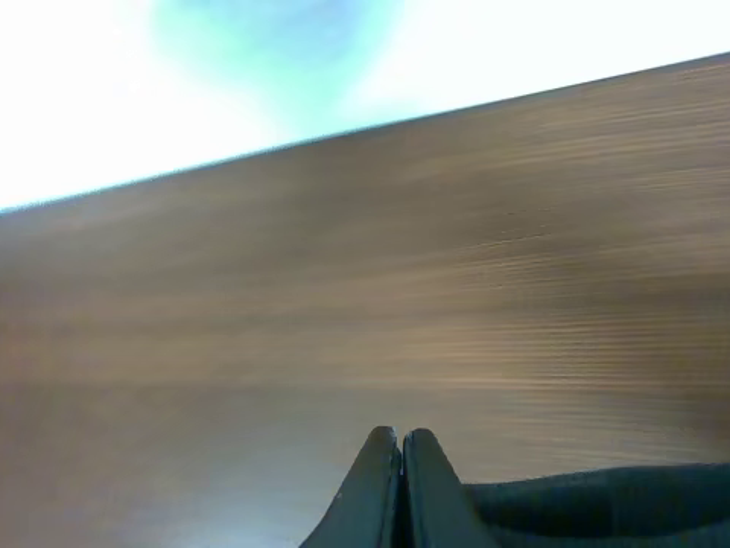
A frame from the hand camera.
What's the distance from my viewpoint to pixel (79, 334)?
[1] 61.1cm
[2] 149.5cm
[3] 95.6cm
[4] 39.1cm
4
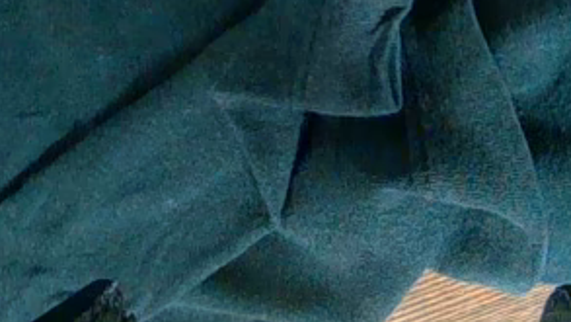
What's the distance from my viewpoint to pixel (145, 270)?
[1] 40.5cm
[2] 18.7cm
2
